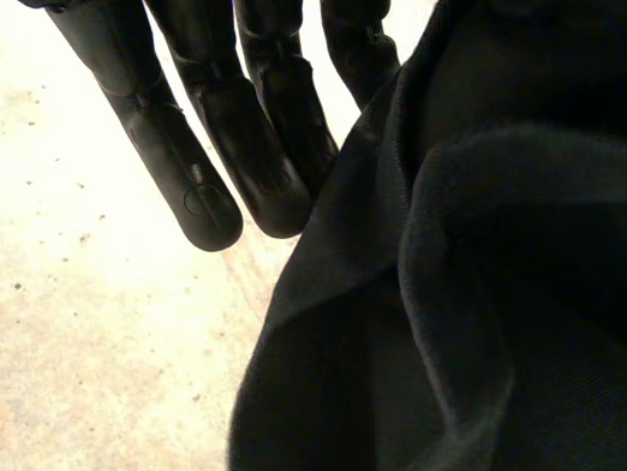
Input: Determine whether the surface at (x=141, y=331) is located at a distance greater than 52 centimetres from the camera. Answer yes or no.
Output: Yes.
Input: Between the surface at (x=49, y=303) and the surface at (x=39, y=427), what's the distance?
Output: 15.8 centimetres.
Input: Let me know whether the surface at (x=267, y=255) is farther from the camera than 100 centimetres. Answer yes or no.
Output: No.
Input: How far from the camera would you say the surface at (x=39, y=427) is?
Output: 59.8 centimetres.
